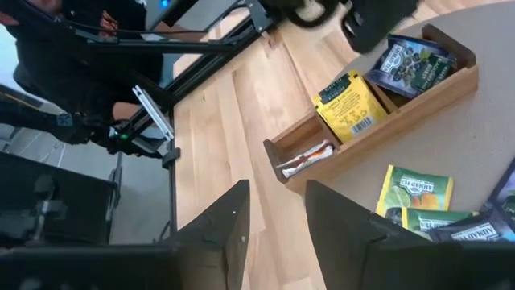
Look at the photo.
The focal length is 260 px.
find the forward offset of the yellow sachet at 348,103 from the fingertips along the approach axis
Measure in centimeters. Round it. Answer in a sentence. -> The forward offset of the yellow sachet at 348,103 from the gripper's fingertips along the approach axis is 23 cm.
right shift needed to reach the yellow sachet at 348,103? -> Yep.
